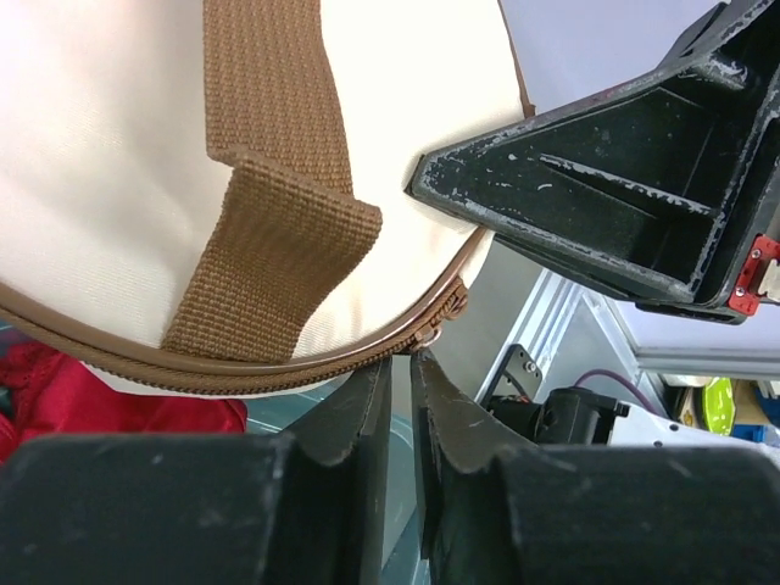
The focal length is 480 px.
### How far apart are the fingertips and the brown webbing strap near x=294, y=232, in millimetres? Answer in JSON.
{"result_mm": 69}

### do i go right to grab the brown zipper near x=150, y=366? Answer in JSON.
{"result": false}

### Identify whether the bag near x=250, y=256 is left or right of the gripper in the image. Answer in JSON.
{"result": "left"}

